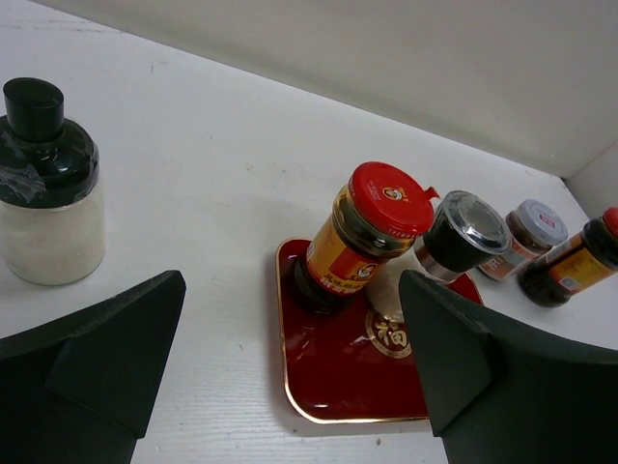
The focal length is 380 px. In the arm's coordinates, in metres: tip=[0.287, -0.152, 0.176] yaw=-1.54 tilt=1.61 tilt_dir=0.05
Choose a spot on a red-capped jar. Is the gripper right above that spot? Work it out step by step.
Red-capped jar: pixel (382, 210)
Going straight down, the gripper lands at: (201, 406)
Gap right in the image ≈ 0.072 m
Gap up in the image ≈ 0.089 m
Image right, in the arm's axes = (cos(yaw), sin(yaw)) = (cos(-1.54), sin(-1.54)) = (0.031, -1.000)
Image up, in the arm's axes = (-sin(yaw), cos(yaw)) = (1.000, 0.031)
Move = gap right × image right + gap up × image up = 0.072 × (0.031, -1.000) + 0.089 × (1.000, 0.031) = (0.091, -0.069) m
Goal = tip + move = (0.287, -0.152) + (0.091, -0.069) = (0.378, -0.221) m
Distance to move = √(0.091² + (-0.069)²) = 0.114 m
Lined up (within 0.02 m)? 0.114 ≥ 0.02, so no
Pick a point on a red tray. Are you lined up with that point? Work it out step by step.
Red tray: pixel (349, 362)
Going straight down, the gripper lands at: (201, 406)
Gap right in the image ≈ 0.118 m
Gap up in the image ≈ 0.049 m
Image right, in the arm's axes = (cos(yaw), sin(yaw)) = (cos(-1.54), sin(-1.54)) = (0.031, -1.000)
Image up, in the arm's axes = (-sin(yaw), cos(yaw)) = (1.000, 0.031)
Move = gap right × image right + gap up × image up = 0.118 × (0.031, -1.000) + 0.049 × (1.000, 0.031) = (0.053, -0.116) m
Goal = tip + move = (0.287, -0.152) + (0.053, -0.116) = (0.340, -0.268) m
Distance to move = √(0.053² + (-0.116)²) = 0.128 m
Lined up (within 0.02 m)? 0.128 ≥ 0.02, so no
